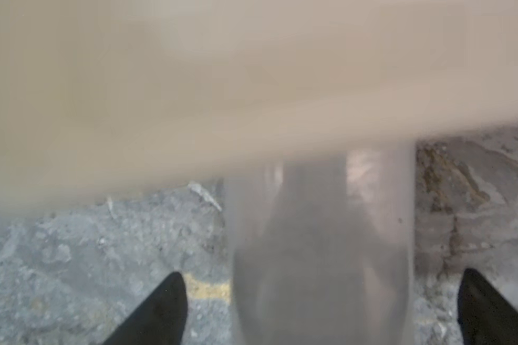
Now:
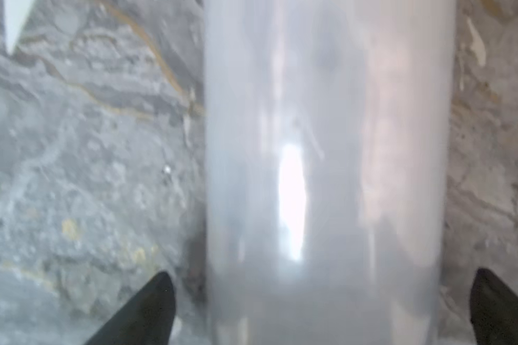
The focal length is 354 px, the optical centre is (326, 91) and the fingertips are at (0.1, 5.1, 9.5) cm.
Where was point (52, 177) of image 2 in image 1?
[14, 267]
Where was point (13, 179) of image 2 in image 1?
out of view
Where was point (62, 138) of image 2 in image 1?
[15, 235]
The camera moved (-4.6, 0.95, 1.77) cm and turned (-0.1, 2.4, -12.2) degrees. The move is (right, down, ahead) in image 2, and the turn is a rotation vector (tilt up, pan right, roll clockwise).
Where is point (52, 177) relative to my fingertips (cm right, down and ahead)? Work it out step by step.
In image 1: (14, 267)
Lens distortion: small
Without the rotation = (14, 267) rotated by (0.1, -2.4, 12.2) degrees = (-45, 199)
Shift in x = -45 - 52 = -97 px
Pixels from centre = -45 - 326 = -371 px
Depth = (focal length * move right - pixels from centre * move ahead) / shift = (354 * (-4.6) - (-371) * 1.77) / (-97) = (-1628.4 - (-656.67)) / (-97) = -971.73 / (-97) = 10.0 cm
Right of the camera = (x - centre x) * depth / focal length = (52 - 326) * 10.0 / 354 = -7.7 cm
Down from the camera = (y - centre y) * depth / focal length = (177 - 91) * 10.0 / 354 = 2.4 cm
Offset = (right, down, depth) - fingertips = (-7.7, 2.4, 10.0) - (0.1, 5.1, 9.5) = (-7.8, -2.7, 0.5) cm
Would the fingertips close on that exact spot? no
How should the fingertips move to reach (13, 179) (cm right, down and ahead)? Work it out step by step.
In image 1: out of view, so can't triangulate
Estimated depth: about 10.1 cm
Right of the camera = (x - centre x) * depth / focal length = (13 - 326) * 10.1 / 354 = -8.9 cm
Down from the camera = (y - centre y) * depth / focal length = (179 - 91) * 10.1 / 354 = 2.5 cm
Offset = (right, down, depth) - fingertips = (-8.9, 2.5, 10.1) - (0.1, 5.1, 9.5) = (-9.0, -2.6, 0.6) cm
Would the fingertips close on that exact spot? no
